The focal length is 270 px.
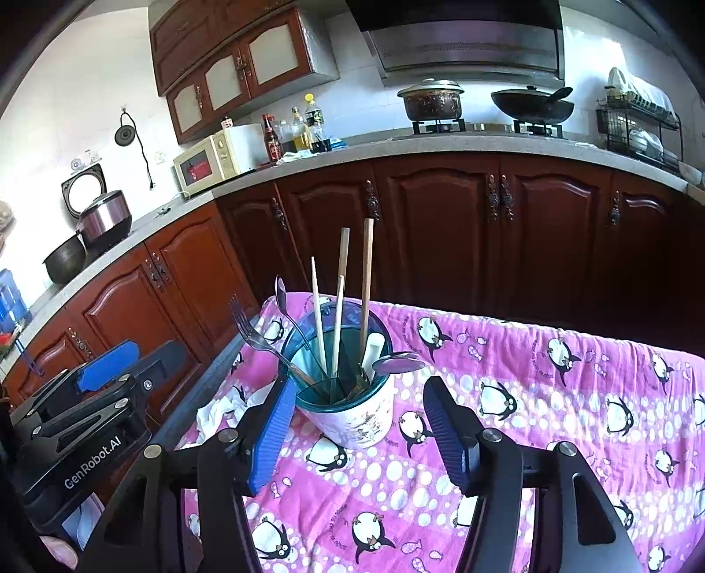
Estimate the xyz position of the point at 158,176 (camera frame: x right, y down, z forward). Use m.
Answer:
(-1.185, -0.826, 1.159)

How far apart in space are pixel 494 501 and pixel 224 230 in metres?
1.367

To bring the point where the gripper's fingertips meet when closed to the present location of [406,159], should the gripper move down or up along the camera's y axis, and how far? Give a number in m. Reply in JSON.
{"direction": "up", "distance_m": 0.503}

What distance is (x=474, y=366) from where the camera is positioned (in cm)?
33.3

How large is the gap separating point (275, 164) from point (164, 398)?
112.4 centimetres

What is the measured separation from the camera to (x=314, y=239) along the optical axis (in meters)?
1.039

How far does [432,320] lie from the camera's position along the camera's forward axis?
375 millimetres

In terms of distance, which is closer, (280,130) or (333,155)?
(333,155)

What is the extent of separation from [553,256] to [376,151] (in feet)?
2.179

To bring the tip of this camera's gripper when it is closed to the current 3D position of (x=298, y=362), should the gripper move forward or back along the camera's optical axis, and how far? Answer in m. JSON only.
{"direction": "forward", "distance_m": 0.167}

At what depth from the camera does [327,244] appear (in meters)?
1.036

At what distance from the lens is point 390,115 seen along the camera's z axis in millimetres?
1072

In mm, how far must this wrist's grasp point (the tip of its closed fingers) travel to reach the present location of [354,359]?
184

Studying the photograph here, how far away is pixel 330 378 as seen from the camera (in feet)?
1.006

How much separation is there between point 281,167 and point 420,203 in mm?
515

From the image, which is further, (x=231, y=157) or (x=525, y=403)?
(x=231, y=157)

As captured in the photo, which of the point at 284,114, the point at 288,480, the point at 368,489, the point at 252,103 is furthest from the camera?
the point at 284,114

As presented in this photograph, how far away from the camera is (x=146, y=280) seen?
2.725ft

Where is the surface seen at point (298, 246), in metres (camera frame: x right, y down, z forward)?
(-0.238, -0.279, 1.090)

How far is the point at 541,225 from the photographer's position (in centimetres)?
67.2

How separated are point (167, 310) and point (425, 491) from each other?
1118mm

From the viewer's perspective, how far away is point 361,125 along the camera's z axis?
115.3cm

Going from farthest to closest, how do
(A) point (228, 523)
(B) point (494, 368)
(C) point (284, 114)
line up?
(C) point (284, 114), (B) point (494, 368), (A) point (228, 523)

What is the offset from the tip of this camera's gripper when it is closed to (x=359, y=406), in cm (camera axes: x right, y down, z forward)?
(0.2, 4.5, 10.2)

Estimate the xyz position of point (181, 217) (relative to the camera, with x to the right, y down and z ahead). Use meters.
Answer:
(-0.744, -0.412, 0.940)

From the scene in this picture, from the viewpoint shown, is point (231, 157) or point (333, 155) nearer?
point (333, 155)

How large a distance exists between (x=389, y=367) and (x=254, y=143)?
4.996ft
